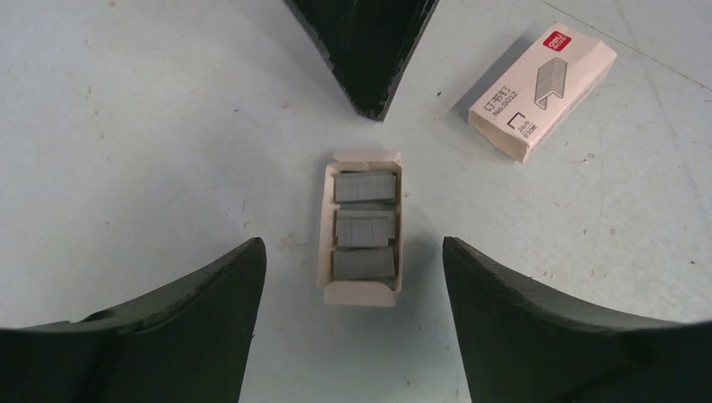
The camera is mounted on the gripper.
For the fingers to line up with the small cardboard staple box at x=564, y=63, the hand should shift 8.7 cm right.
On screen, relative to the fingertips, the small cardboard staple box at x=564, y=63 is higher.
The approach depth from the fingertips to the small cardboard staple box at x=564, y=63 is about 5.6 cm.
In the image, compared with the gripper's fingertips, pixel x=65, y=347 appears lower.
